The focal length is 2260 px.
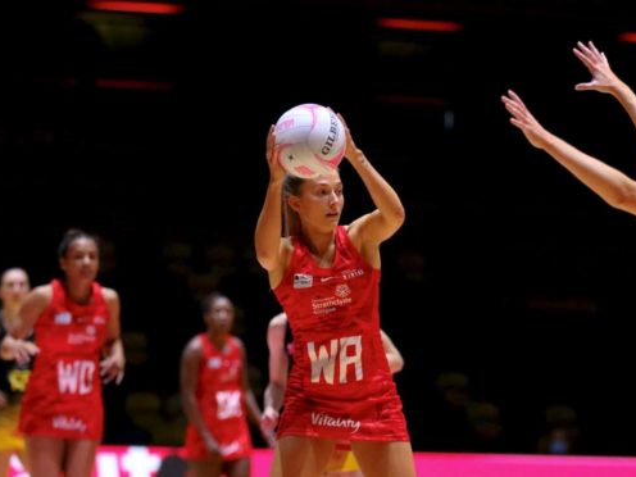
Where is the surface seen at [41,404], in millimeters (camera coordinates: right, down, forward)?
(-1490, 895, 12209)

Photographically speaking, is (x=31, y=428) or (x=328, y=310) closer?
(x=328, y=310)

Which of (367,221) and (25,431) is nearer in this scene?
(367,221)

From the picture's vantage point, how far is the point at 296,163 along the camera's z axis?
8.25m

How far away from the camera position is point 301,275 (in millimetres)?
8431

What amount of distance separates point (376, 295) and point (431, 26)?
14.6 metres

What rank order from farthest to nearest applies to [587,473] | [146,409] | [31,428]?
1. [146,409]
2. [587,473]
3. [31,428]

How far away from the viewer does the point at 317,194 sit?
8657 mm

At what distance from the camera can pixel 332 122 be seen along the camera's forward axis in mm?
8336

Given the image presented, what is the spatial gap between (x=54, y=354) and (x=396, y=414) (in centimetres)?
448

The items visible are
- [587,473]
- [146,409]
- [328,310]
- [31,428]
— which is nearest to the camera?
[328,310]

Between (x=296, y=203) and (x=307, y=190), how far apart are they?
0.12 meters

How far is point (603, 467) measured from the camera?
14547mm

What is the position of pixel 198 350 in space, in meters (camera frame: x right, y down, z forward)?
(-0.89, 0.83, 16.81)

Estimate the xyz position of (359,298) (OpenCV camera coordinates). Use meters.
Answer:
(0.15, 0.22, 8.39)

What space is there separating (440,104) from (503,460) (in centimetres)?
1059

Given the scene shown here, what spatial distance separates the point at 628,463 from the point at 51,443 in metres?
4.24

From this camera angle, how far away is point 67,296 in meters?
12.6

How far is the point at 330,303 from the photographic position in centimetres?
834

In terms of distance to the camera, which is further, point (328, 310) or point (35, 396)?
point (35, 396)

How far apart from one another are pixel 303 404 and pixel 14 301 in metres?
7.14

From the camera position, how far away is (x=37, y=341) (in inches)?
493

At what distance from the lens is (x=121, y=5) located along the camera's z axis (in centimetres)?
2272
